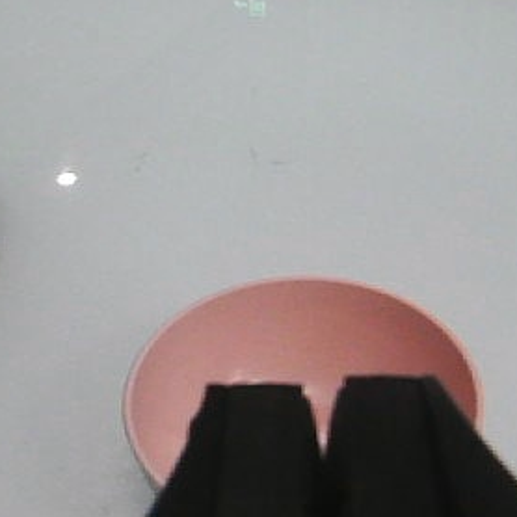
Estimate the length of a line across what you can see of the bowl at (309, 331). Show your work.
True size: about 13.3 cm
Opposite edges: (124, 399), (453, 335)
Size in the image = sqrt((453 - 124)^2 + (399 - 335)^2) = 335 px
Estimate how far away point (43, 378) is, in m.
0.434
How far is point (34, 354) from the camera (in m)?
0.447
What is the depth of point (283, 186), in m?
0.576
